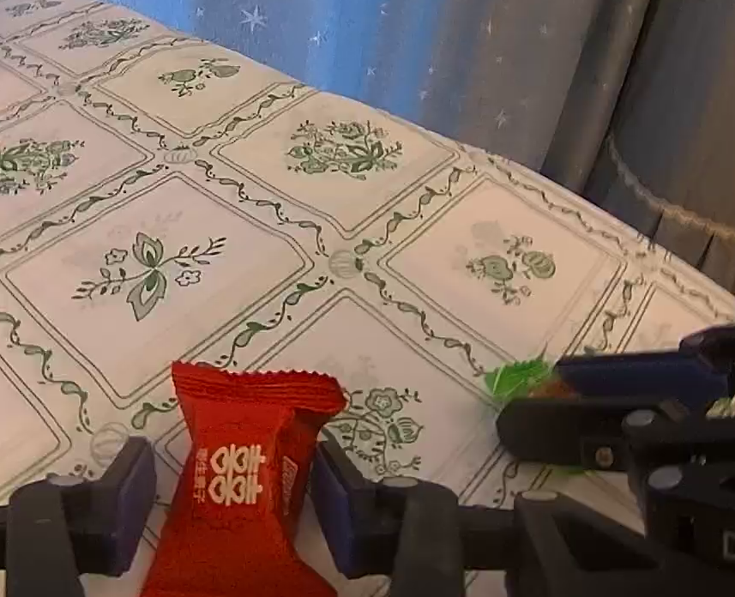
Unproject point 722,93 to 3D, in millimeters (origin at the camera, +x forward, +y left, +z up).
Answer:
(876, -586, 316)

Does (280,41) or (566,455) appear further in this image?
(280,41)

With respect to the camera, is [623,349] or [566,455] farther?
[623,349]

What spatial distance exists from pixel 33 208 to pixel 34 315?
2.21 inches

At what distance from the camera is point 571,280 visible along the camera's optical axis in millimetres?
242

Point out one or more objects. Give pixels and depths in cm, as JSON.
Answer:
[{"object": "red snack packet", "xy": [241, 495], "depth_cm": 12.9}, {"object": "green candy", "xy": [515, 376], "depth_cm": 18.4}]

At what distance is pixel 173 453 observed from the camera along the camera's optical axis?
0.162 metres

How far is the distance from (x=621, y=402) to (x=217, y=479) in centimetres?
10.0

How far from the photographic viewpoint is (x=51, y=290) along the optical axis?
0.191 m

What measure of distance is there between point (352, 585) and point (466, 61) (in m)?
0.933

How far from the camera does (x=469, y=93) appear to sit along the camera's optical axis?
0.987m

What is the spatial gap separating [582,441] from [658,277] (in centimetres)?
12.3

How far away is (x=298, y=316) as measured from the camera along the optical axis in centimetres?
20.4

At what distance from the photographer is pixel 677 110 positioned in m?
0.963

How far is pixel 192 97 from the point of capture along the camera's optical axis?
0.282m

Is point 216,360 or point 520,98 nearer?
point 216,360

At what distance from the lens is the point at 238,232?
22.5 centimetres

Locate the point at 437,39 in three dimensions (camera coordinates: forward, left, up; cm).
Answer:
(91.9, -11.9, 39.1)
